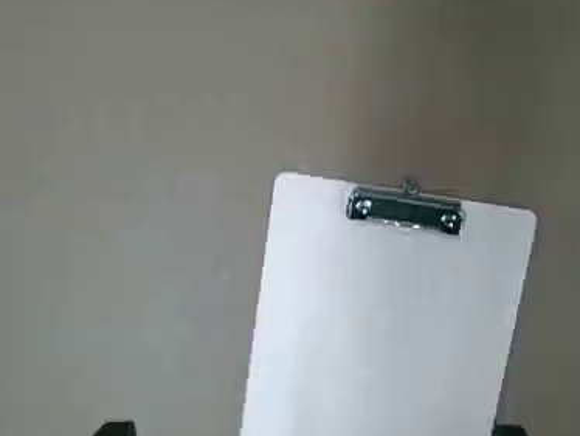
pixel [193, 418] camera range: 53.4 centimetres.
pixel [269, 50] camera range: 49.1 centimetres.
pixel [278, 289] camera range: 51.5 centimetres.
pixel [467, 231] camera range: 49.9 centimetres.
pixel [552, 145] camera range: 48.6 centimetres.
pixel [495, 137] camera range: 48.9 centimetres.
